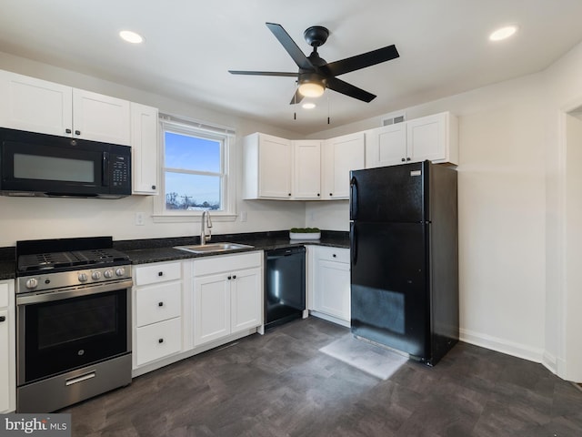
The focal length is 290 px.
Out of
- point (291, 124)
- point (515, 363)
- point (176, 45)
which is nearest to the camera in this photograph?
point (176, 45)

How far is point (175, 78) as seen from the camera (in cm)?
260

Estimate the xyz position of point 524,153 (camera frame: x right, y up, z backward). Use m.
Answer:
(2.08, 0.58, -2.57)

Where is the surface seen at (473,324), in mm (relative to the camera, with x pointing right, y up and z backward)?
(1807, -1050, -2863)

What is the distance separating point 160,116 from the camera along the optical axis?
117 inches

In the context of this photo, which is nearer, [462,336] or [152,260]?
[152,260]

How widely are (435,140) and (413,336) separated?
1840mm

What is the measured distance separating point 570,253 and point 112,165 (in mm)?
3634

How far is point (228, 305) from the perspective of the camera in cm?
276

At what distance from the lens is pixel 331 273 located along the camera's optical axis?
3340 mm

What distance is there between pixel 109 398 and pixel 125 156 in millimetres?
1809

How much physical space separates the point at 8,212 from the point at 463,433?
3.44 metres

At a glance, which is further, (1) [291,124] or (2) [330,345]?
(1) [291,124]

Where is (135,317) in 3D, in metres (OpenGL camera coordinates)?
(-1.18, -0.75, -2.20)

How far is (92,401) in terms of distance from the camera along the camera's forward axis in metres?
1.98

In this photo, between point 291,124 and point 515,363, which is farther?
point 291,124

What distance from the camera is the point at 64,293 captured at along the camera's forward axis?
1864 millimetres

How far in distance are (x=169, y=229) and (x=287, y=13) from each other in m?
2.26

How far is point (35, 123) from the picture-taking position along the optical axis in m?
2.02

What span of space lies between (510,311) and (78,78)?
14.4 ft

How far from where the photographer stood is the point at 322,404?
1965 millimetres

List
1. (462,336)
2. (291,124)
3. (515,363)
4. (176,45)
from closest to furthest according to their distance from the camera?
(176,45), (515,363), (462,336), (291,124)

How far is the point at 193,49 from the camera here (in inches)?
84.7
